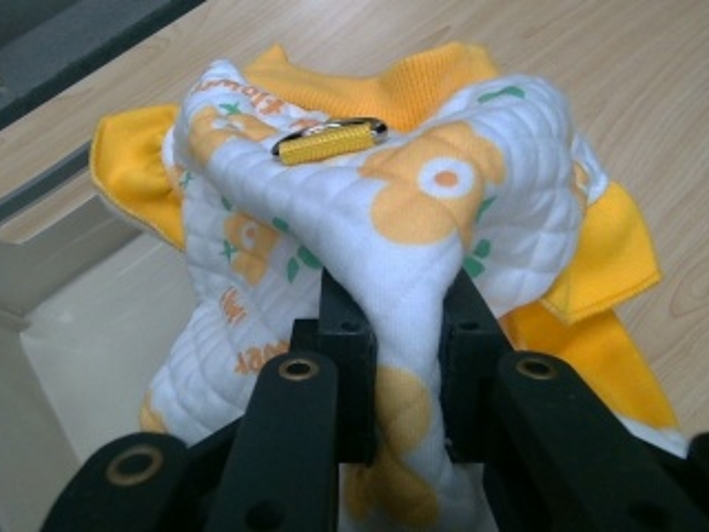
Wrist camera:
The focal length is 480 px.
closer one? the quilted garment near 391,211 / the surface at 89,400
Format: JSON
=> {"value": "quilted garment near 391,211"}
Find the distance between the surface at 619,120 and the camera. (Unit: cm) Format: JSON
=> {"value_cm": 37.0}
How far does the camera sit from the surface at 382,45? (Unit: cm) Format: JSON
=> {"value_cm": 41.4}
